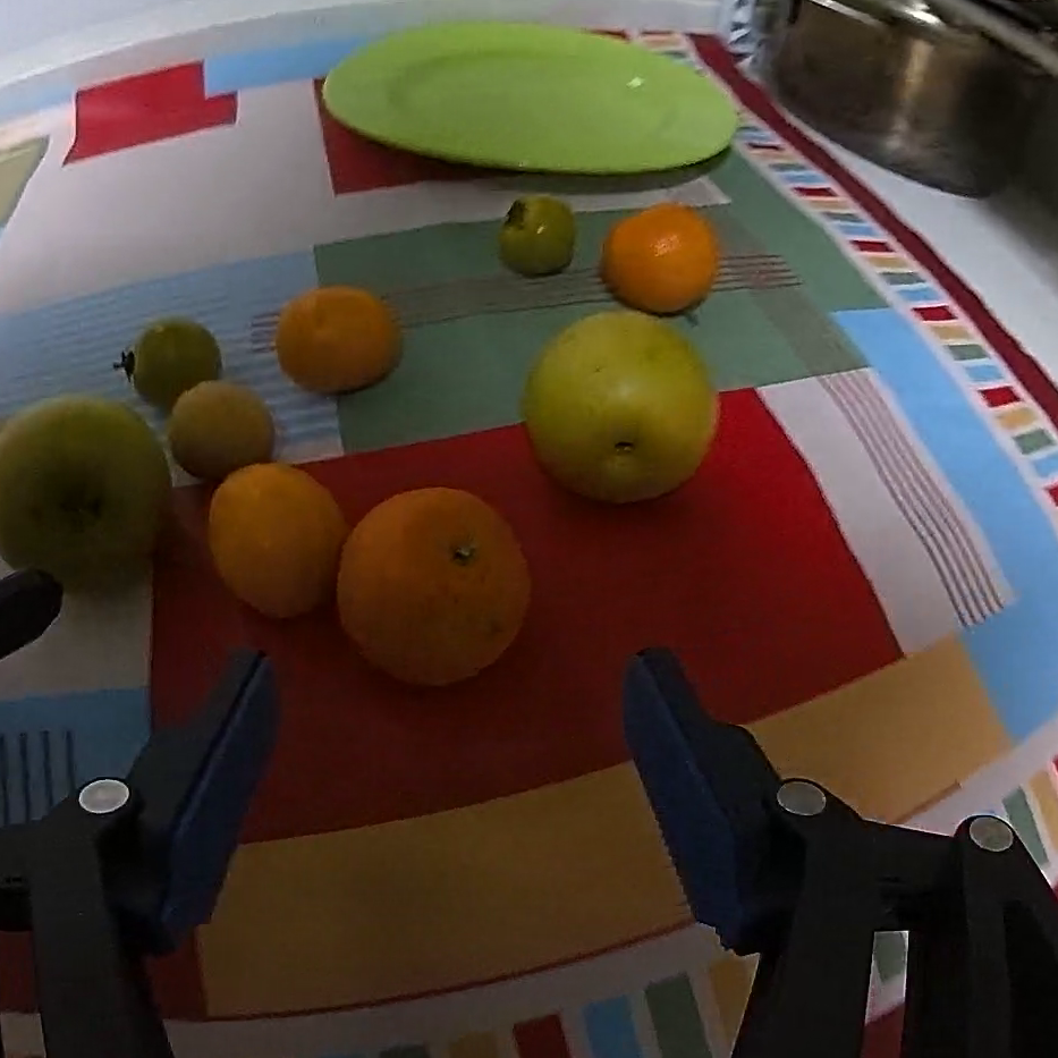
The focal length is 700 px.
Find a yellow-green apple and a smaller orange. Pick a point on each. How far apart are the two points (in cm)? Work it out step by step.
Yellow-green apple: at (620, 406), depth ≈ 15.7 cm
Smaller orange: at (278, 536), depth ≈ 15.0 cm
Offset in the image plane ≈ 8.2 cm
Depth offset = 15.7 - 15.0 = 0.7 cm
Distance = sqrt(offset in the image plane^2 + depth offset^2) = sqrt(8.2^2 + 0.7^2) = 8.2 cm
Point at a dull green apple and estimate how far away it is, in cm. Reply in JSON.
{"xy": [76, 491], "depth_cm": 14.2}
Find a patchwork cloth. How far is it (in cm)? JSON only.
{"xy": [839, 599], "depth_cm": 16.6}
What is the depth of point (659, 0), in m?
0.408
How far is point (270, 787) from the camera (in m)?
0.138
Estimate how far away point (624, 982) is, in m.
0.111
